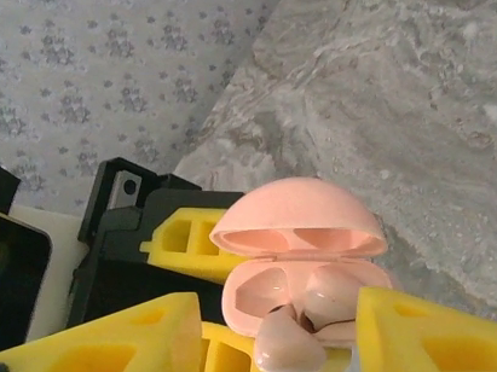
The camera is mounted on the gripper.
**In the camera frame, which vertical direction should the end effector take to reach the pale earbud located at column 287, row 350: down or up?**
down

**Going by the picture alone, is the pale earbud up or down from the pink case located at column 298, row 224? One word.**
down

